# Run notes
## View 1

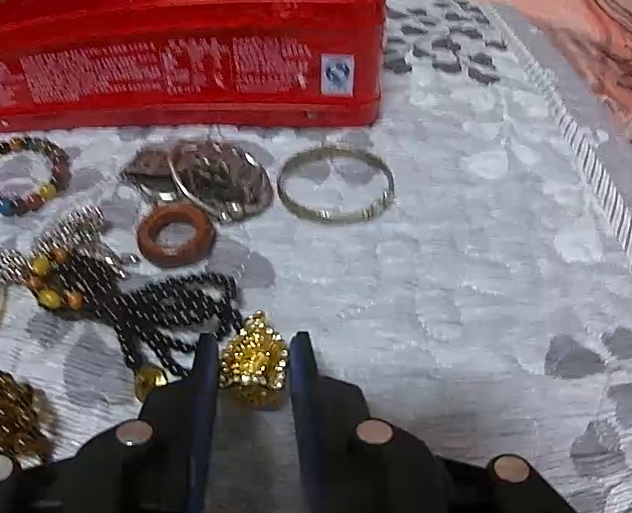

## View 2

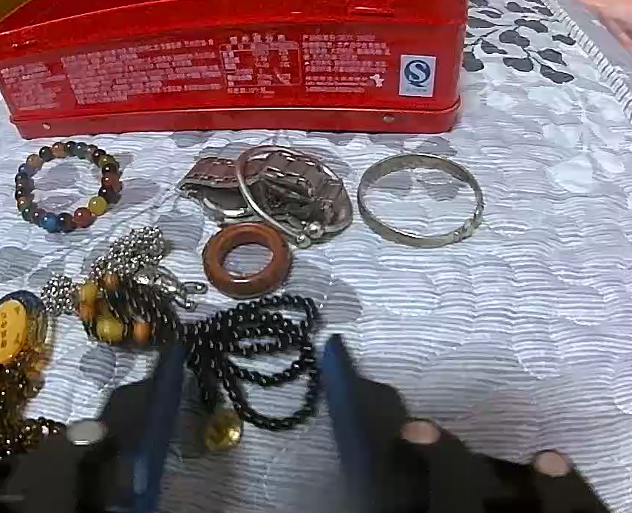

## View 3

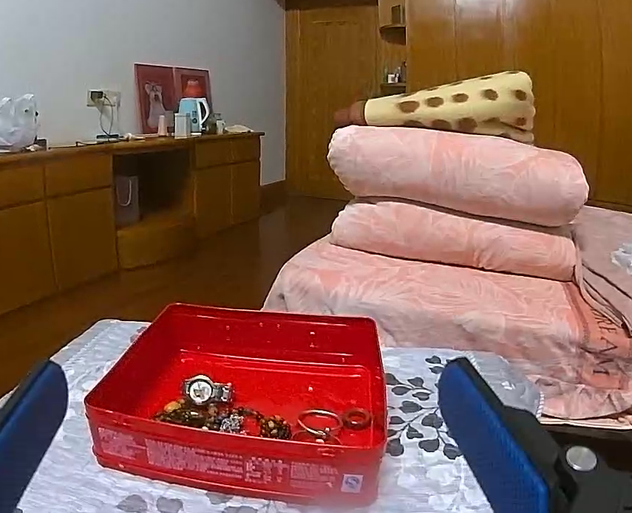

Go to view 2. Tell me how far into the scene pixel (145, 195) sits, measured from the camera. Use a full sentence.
The distance from the camera to pixel (145, 195) is 0.181 m.

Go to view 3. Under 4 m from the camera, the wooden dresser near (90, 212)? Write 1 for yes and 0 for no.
1

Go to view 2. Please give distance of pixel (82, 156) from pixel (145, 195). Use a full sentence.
The straight-line distance between pixel (82, 156) and pixel (145, 195) is 0.055 m.

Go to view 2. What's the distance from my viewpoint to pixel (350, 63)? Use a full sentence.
Pixel (350, 63) has a depth from the camera of 0.176 m.

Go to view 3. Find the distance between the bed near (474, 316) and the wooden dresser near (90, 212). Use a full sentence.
The real-world distance between the bed near (474, 316) and the wooden dresser near (90, 212) is approximately 1.624 m.

